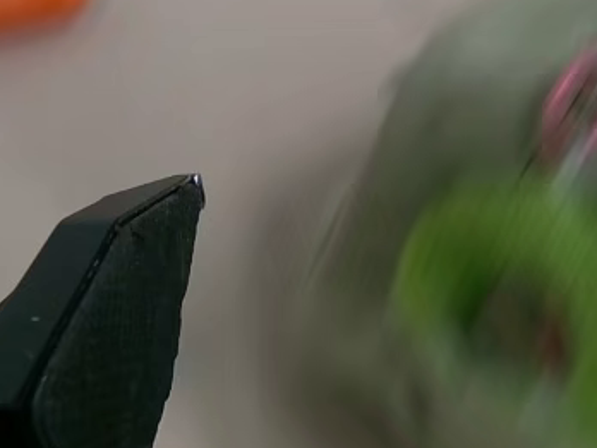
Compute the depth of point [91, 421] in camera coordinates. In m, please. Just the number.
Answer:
0.071
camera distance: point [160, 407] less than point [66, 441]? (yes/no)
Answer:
No.
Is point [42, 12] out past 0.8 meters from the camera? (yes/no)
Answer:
No.
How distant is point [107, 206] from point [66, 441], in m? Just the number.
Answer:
0.032
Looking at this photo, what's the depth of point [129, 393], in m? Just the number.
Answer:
0.079
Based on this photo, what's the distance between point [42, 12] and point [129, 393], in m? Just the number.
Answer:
0.332
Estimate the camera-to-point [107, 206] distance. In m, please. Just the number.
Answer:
0.089
